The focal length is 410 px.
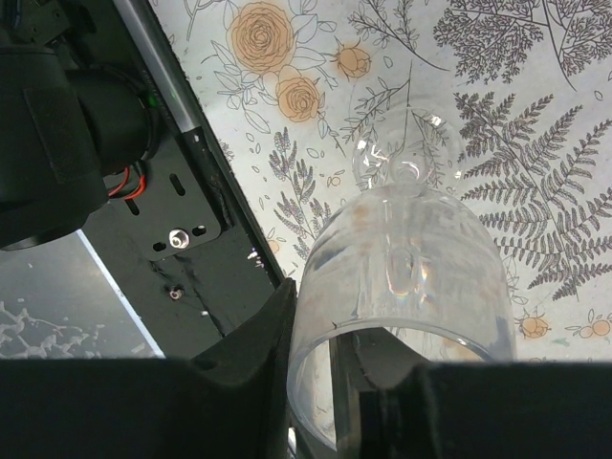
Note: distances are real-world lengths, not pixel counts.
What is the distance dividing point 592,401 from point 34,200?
0.179 metres

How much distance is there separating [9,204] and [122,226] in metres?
0.160

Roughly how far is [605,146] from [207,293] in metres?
0.283

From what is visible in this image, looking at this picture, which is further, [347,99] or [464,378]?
[347,99]

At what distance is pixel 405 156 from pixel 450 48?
6.6 cm

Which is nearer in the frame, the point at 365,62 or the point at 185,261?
the point at 365,62

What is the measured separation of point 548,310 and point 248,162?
23.1cm

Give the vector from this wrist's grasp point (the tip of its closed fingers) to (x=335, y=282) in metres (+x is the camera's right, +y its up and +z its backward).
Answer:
(0.005, 0.006, 0.039)

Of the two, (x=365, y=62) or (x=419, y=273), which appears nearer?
(x=419, y=273)

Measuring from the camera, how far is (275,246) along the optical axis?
0.298 metres

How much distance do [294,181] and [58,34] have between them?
0.559 feet

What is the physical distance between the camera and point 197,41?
0.254 m

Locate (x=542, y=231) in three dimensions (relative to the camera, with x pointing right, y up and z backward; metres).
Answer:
(0.153, -0.002, -0.262)

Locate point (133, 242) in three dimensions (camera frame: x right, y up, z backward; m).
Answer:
(-0.129, -0.010, -0.312)

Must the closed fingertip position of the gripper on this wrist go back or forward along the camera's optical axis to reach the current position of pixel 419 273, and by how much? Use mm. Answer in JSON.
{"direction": "back", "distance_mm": 43}

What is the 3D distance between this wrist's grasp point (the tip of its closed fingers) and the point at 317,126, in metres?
0.141

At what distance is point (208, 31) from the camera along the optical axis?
0.823 ft

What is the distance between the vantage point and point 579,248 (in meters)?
0.262

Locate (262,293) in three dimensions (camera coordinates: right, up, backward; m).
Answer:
(-0.033, -0.048, -0.313)

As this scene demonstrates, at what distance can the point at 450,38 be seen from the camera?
0.230 metres

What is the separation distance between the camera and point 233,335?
0.301 ft

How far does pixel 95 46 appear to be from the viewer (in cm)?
25.8

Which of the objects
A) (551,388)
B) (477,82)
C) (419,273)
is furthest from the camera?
(477,82)

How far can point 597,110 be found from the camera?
231 millimetres

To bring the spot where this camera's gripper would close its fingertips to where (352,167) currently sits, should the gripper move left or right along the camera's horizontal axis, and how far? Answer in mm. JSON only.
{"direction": "right", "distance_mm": 27}

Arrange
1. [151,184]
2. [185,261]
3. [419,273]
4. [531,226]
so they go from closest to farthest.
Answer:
[419,273] → [531,226] → [151,184] → [185,261]

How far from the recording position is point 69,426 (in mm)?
30
